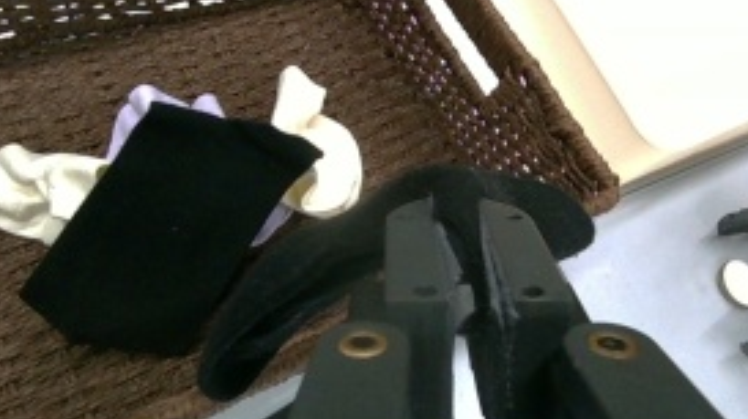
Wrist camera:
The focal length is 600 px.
How long would the black fabric located at (130, 280) be if I held it up to a ruler?
Options: 2.6 centimetres | 7.6 centimetres | 13.0 centimetres | 4.5 centimetres
13.0 centimetres
distance the black fabric located at (130, 280) and the white round disc located at (741, 288)
Options: 19.6 centimetres | 41.5 centimetres | 9.3 centimetres
41.5 centimetres
In the real world, how wide is the black fabric located at (130, 280)?
Options: 16.2 centimetres | 70.2 centimetres | 33.7 centimetres | 7.8 centimetres
7.8 centimetres
